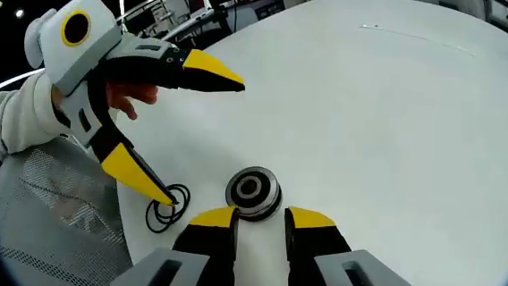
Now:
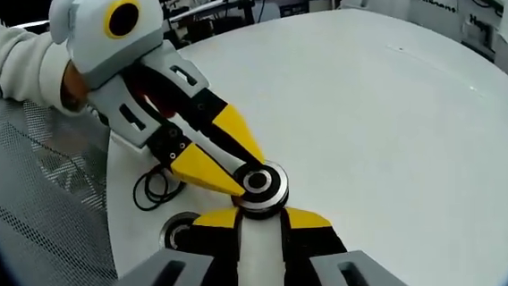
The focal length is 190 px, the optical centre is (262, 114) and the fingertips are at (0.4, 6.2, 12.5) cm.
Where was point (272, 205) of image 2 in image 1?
[265, 208]
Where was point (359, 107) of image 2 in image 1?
[340, 95]
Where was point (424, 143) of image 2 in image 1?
[412, 116]
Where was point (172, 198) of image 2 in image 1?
[180, 217]
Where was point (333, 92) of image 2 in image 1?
[313, 86]
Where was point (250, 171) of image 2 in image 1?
[242, 178]
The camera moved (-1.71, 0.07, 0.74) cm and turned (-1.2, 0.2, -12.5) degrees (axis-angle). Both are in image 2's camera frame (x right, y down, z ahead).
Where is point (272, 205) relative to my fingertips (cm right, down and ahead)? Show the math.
In image 1: (265, 208)
Lens distortion: small
Without the rotation = (265, 208) rotated by (1.2, -0.2, 12.5) degrees = (245, 202)
Shift in x = 245 - 272 = -27 px
Pixels from centre = 245 - 262 = -17 px
Depth = (focal length * move right - pixels from centre * move ahead) / shift = (190 * (-1.71) - (-17) * 0.74) / (-27) = (-324.9 - (-12.58)) / (-27) = -312.32 / (-27) = 11.6 cm
Right of the camera ≈ 0.6 cm
Down from the camera ≈ 6.1 cm
Offset = (right, down, depth) - fingertips = (0.6, 6.1, 11.6) - (0.4, 6.2, 12.5) = (0.2, -0.1, -0.9) cm
Between the fingers? yes
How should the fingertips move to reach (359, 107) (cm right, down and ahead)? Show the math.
In image 1: (340, 95)
Lens distortion: too large to triangulate
Depth by eye ≈ 19.4 cm
Right of the camera ≈ 10.8 cm
Down from the camera ≈ -0.8 cm
Offset = (right, down, depth) - fingertips = (10.8, -0.8, 19.4) - (0.4, 6.2, 12.5) = (10.4, -7.0, 6.9) cm
Between the fingers? no
